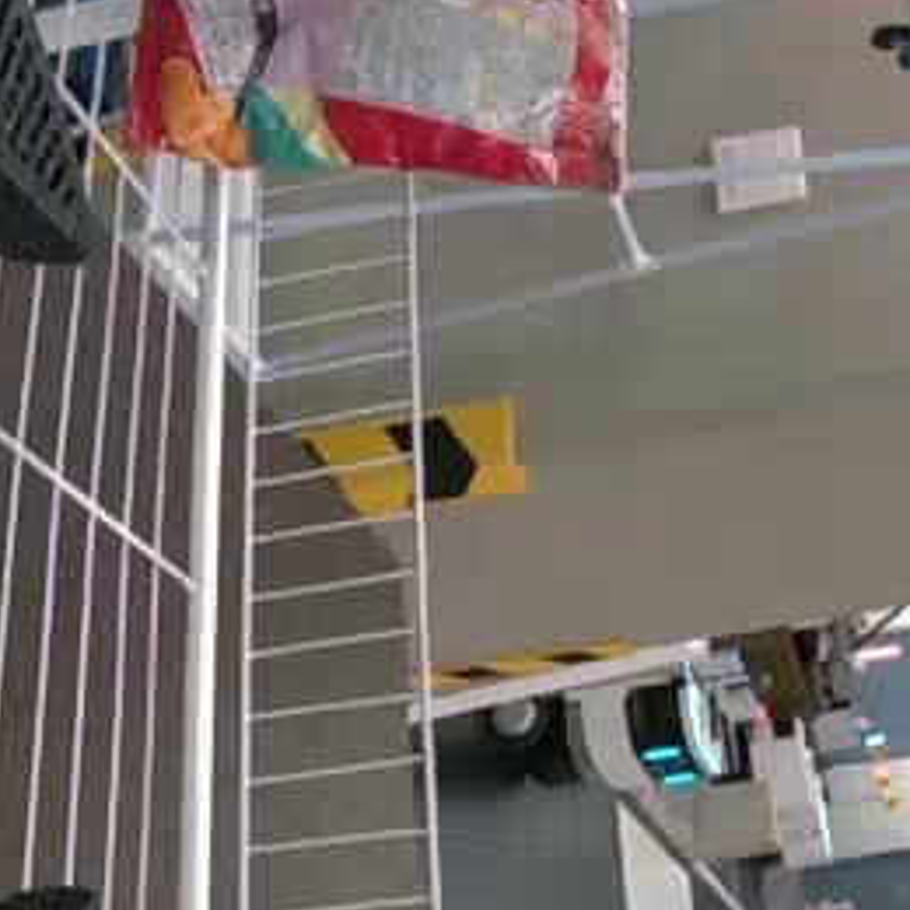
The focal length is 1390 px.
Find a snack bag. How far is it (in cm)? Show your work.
Position in the image: (393, 36)
Opposite edges: (146, 3), (626, 62)
Size in pixels = √((626 - 146)² + (62 - 3)²) = 484 px
Real size ≈ 21.1 cm
Depth = focal length × real size / size in pixels = 1390 × 21.1 / 484 = 60.6 cm
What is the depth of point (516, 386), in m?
1.812
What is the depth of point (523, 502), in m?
1.895
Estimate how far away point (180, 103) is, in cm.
58.0
